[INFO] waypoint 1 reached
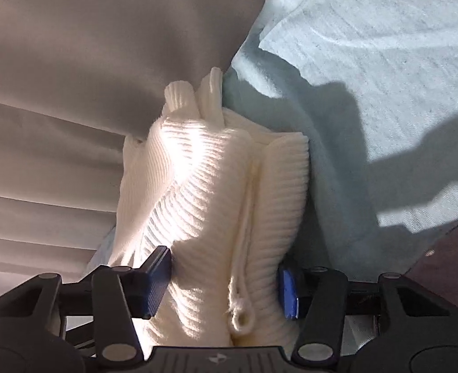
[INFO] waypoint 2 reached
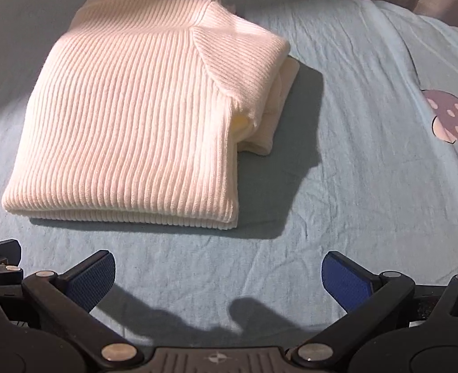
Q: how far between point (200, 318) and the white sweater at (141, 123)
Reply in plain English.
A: Close to 5.5 inches.
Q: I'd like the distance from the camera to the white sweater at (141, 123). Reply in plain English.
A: 9.1 inches.
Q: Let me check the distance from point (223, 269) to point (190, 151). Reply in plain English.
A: About 3.2 inches apart.
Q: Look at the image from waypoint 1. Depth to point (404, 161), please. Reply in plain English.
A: 4.8 inches or so.
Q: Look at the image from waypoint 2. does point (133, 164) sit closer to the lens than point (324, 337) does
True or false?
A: False
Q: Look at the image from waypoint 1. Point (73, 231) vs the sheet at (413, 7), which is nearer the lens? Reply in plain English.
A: The nearer one is the sheet at (413, 7).
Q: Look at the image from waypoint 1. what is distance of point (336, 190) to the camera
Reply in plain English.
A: 5.8 inches from the camera.
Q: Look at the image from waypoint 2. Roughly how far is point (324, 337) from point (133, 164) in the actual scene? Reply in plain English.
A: Approximately 7.0 inches.
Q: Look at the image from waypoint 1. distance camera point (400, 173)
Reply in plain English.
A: The camera is 4.9 inches from point (400, 173).
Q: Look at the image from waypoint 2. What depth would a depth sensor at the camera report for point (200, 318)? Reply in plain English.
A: Estimated at 8.2 inches.
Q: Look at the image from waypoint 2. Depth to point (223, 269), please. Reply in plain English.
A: Depth: 8.9 inches.
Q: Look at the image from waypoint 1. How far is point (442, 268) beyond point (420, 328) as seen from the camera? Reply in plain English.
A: Estimated 1.6 inches.
